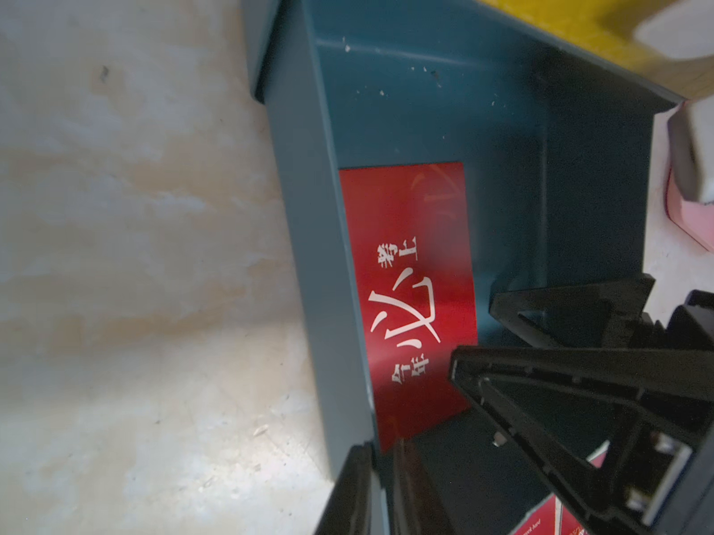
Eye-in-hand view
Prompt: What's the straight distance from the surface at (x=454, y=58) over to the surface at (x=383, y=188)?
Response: Approx. 2.9 inches.

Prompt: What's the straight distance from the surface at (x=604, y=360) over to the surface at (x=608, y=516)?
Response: Approx. 1.8 inches.

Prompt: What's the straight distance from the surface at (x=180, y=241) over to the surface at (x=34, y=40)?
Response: Approx. 2.5 inches.

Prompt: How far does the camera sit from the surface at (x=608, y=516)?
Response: Approx. 3.4 inches.

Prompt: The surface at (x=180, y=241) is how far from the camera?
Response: Approx. 4.6 inches.

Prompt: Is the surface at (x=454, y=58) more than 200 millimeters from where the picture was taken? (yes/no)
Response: No.

